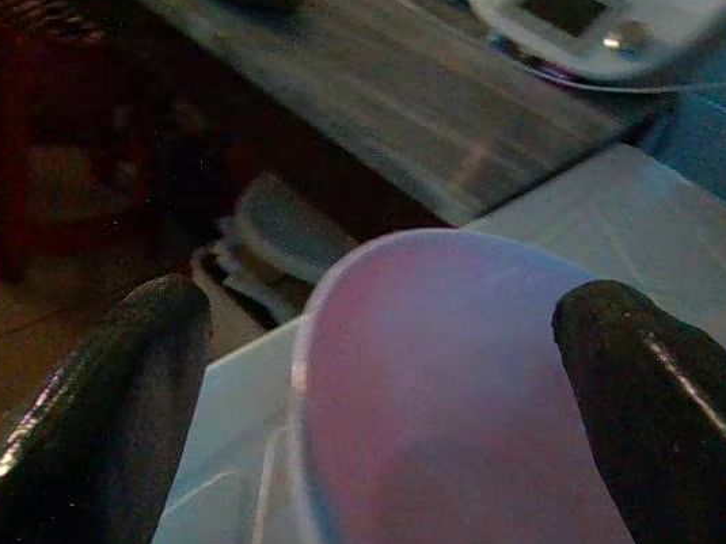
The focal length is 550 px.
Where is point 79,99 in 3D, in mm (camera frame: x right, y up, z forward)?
(-461, 280, 881)

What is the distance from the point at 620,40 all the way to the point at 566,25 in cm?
6.5

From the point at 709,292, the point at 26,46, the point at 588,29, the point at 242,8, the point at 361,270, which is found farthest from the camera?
the point at 26,46

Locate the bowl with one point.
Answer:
(486, 399)

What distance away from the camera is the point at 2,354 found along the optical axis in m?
0.892

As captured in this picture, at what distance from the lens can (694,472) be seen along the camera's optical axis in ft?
0.216

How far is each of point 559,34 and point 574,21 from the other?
0.071 ft

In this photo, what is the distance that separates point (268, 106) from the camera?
427 millimetres

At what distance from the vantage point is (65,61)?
845 millimetres

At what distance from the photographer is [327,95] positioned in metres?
0.409

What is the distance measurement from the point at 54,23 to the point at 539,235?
86.9 centimetres

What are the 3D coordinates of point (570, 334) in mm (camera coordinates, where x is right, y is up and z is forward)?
(37, -11, 98)

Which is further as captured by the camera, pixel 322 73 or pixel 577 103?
pixel 577 103

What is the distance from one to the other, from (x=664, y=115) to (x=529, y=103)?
0.235 m

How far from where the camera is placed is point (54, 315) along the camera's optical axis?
977 millimetres

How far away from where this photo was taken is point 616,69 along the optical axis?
0.602 meters

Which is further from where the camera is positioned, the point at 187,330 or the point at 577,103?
the point at 577,103

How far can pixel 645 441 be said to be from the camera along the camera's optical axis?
0.245ft
